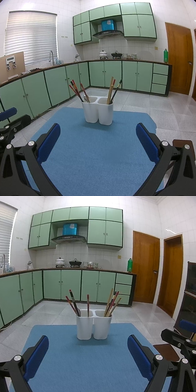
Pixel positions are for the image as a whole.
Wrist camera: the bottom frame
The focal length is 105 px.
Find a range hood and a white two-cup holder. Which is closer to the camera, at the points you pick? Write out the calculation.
Range hood: pixel (69, 239), depth ≈ 202.0 cm
White two-cup holder: pixel (94, 325), depth ≈ 43.5 cm
Depths: 43.5 < 202.0
Closer: white two-cup holder
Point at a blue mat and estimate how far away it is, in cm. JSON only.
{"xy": [88, 369], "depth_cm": 30.2}
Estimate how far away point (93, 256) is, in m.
2.455
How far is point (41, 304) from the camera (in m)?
2.196
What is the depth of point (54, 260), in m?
2.560
